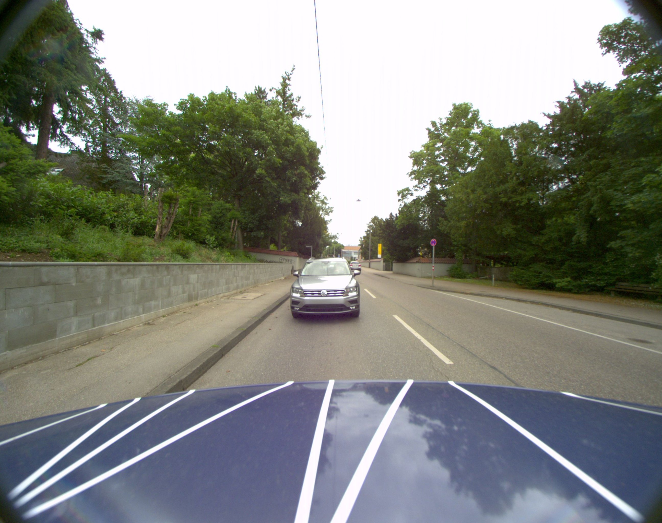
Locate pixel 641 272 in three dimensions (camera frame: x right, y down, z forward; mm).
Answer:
(13189, 359, 9908)

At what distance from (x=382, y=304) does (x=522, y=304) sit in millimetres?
6199

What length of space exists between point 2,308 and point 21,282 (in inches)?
13.1

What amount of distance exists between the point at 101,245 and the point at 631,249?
16928 mm

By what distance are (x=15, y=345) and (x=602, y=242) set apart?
19704 millimetres

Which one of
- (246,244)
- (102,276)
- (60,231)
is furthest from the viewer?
(246,244)

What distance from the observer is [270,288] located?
41.1ft

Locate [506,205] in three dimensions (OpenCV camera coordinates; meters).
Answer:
(11.15, -3.73, 14.90)

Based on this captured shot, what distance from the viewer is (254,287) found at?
11.6m

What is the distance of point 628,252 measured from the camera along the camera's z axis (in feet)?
28.2

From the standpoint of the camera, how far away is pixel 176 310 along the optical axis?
5824mm

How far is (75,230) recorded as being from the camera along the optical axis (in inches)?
227

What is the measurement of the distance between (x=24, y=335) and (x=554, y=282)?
17942 millimetres

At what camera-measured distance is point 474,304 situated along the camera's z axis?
30.6ft

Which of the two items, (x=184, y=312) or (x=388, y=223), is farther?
(x=388, y=223)

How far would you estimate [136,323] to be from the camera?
15.2ft

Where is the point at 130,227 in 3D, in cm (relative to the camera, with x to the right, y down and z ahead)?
(-736, -133, 848)

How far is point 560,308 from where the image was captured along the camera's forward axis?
8.55 m

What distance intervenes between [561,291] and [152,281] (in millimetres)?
18216

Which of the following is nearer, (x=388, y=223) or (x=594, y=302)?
(x=594, y=302)

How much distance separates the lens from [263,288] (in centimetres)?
1224

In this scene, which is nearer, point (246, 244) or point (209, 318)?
point (209, 318)

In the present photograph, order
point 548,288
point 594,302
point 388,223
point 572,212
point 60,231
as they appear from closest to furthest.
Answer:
point 60,231, point 594,302, point 548,288, point 572,212, point 388,223
